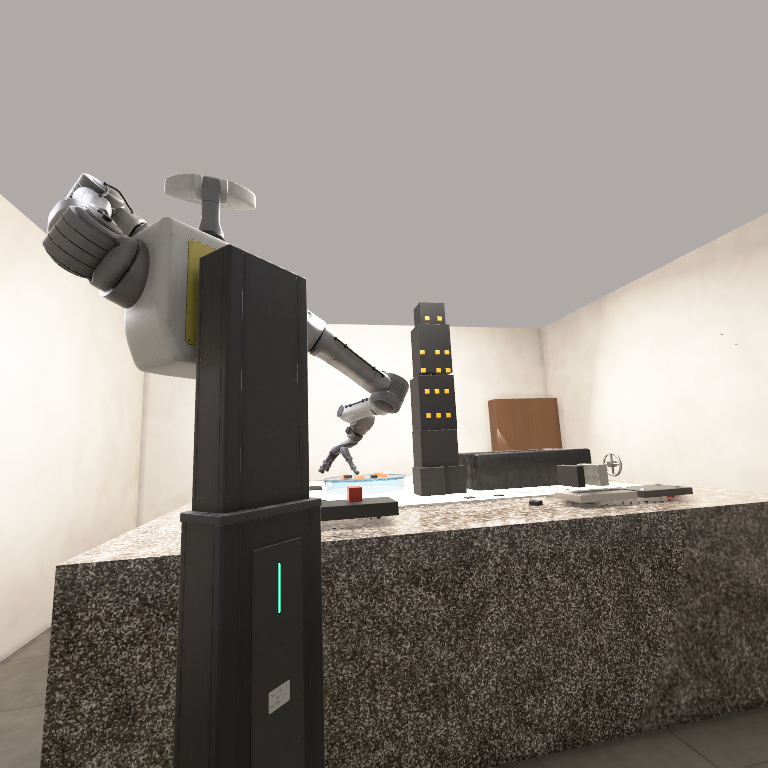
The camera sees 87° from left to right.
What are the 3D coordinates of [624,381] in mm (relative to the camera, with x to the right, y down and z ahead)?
(2250, -23, 3791)

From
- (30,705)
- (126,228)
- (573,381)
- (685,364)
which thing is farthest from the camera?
(573,381)

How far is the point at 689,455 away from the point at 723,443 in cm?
29.1

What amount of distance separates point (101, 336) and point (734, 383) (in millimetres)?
4709

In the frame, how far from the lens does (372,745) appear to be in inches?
47.71

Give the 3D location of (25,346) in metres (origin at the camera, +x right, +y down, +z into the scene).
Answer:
(-2.037, -0.213, 2.303)

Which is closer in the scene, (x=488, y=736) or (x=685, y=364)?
(x=488, y=736)

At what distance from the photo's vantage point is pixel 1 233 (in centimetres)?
212.5

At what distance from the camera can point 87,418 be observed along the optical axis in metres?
2.971

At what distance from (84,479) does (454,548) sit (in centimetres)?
286.3

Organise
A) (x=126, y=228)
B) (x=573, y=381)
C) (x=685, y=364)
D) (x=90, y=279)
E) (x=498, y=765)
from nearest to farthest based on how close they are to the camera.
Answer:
(x=90, y=279), (x=126, y=228), (x=498, y=765), (x=685, y=364), (x=573, y=381)

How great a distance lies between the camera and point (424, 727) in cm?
124.9

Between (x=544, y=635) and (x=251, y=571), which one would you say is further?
(x=544, y=635)

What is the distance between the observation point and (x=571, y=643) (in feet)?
4.548

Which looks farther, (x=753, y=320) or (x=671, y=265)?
(x=671, y=265)

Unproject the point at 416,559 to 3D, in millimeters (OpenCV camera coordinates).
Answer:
(106, 574, 1326)

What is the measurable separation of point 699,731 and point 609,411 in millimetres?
2976

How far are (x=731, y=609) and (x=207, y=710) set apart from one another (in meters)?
1.868

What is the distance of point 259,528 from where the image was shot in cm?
69.0

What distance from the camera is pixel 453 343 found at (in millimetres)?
4812

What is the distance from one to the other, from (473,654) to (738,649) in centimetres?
105.8

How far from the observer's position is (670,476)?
10.930 ft

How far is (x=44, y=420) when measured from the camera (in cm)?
246.8
